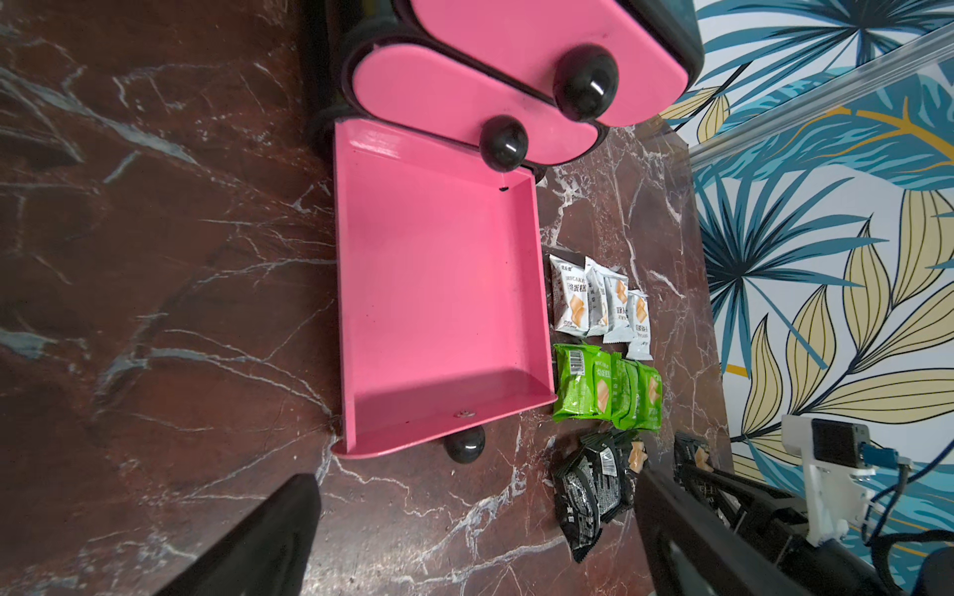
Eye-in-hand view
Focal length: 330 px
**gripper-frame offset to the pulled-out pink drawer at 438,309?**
Left 2.9 cm / down 3.7 cm / forward 16.4 cm.

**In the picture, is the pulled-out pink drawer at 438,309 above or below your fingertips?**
Above.

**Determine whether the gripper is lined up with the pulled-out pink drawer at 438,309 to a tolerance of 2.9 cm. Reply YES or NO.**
NO.

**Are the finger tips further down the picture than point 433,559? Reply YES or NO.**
NO.

